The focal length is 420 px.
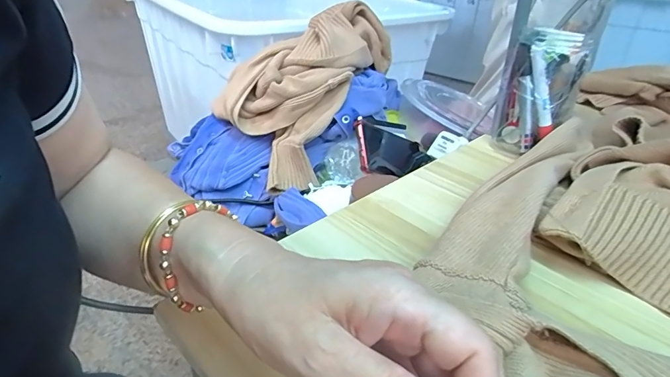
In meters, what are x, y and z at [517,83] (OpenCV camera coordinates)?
(0.227, -0.130, 0.520)

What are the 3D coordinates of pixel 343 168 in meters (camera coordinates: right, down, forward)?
(0.013, -0.029, 0.631)

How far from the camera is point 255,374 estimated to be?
0.26m

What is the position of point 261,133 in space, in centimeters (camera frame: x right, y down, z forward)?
(-11.9, -8.9, 67.4)

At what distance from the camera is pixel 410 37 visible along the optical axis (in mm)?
1287

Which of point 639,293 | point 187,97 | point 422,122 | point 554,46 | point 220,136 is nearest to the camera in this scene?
point 639,293

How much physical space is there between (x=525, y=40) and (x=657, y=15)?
5.019 feet

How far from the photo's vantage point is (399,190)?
0.46 meters

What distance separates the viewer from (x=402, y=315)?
16.1 cm

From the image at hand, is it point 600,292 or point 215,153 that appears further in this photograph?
point 215,153

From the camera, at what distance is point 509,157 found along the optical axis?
541 millimetres

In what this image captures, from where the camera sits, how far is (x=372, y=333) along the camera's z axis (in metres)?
0.17

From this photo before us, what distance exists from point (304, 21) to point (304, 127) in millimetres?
310

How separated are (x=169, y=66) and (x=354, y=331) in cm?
138.3

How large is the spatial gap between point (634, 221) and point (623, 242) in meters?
0.02

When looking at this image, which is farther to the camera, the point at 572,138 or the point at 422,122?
the point at 422,122

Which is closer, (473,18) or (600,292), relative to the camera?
(600,292)

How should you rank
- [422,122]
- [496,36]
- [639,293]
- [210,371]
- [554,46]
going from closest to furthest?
[210,371] < [639,293] < [554,46] < [422,122] < [496,36]

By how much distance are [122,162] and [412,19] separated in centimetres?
120.1

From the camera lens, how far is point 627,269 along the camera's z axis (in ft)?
1.10

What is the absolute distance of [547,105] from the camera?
1.658 ft

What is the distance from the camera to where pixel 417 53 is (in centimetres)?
126.7

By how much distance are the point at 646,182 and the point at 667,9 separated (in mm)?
1597
